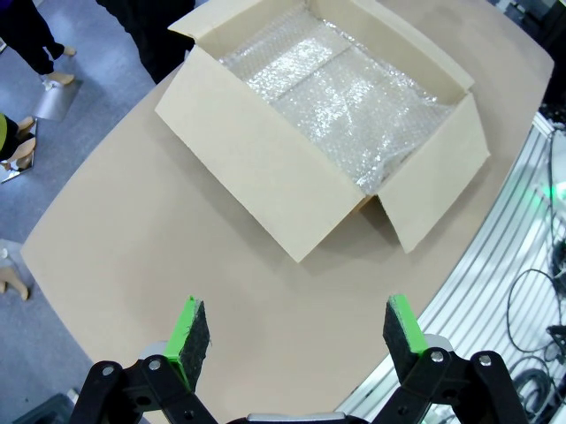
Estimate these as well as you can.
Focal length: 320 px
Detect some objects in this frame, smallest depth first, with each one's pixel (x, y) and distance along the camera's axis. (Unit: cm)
open cardboard box: [284, 180], 41.6 cm
clear bubble wrap: [362, 111], 50.1 cm

